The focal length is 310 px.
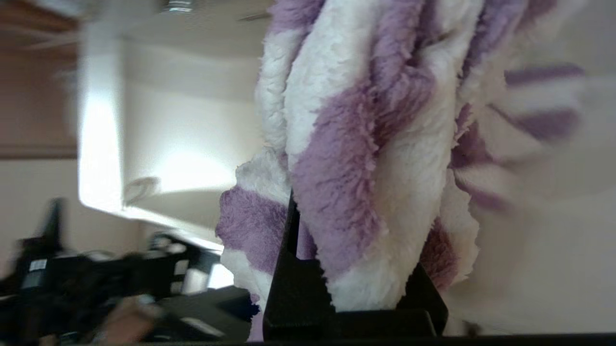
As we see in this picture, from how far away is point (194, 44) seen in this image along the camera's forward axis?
501 millimetres

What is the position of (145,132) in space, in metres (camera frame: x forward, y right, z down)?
(0.576, -0.308, -0.079)

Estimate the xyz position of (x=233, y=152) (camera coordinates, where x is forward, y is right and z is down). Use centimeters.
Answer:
(56.5, -13.9, -4.1)

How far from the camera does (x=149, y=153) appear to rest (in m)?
0.59

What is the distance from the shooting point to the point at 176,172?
60.2cm

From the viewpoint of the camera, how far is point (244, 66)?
1.685 ft

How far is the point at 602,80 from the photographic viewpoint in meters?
0.25

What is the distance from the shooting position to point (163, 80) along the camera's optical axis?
561 millimetres

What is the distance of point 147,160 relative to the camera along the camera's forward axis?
1.937 feet

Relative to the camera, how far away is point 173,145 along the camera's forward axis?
0.59m

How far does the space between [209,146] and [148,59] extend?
0.18 meters

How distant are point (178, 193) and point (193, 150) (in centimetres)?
8.9

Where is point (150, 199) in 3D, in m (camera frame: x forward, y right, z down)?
(0.580, -0.300, 0.047)

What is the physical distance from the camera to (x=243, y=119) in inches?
21.36

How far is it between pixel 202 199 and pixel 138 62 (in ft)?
0.88
